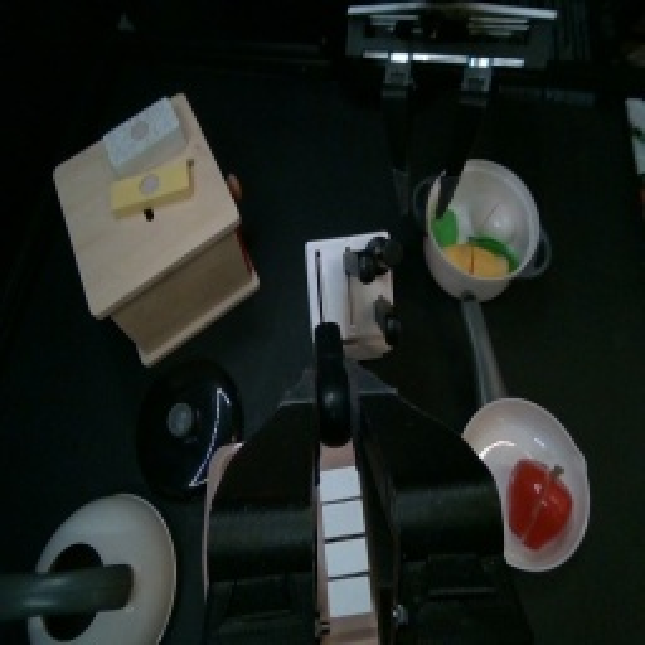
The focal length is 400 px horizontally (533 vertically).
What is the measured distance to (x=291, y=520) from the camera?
71mm

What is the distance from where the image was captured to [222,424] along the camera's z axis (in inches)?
15.62

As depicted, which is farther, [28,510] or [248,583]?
[28,510]

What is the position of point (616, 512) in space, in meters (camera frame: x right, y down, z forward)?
(0.278, 0.133, 0.371)

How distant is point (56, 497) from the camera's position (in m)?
0.406

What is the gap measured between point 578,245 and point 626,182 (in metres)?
0.094

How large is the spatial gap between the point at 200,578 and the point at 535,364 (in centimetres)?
37.6

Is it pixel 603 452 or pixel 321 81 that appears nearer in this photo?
pixel 603 452

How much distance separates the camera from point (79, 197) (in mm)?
362

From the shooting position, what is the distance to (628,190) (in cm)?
46.7

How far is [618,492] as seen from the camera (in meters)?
0.376

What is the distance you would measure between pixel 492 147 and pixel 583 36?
0.187m

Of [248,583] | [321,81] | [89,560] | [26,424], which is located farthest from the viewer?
[321,81]

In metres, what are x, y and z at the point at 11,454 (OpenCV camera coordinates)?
(-0.336, 0.104, 0.421)

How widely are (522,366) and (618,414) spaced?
9.7 cm

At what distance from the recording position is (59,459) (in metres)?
0.416

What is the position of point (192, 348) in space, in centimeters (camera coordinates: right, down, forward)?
(-14.7, 1.9, 44.3)

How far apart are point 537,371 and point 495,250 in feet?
0.347

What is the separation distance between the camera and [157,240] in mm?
347

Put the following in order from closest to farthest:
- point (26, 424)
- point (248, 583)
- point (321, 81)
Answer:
point (248, 583)
point (26, 424)
point (321, 81)

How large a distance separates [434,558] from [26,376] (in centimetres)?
51.9

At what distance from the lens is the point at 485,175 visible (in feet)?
1.396

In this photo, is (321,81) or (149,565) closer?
(149,565)
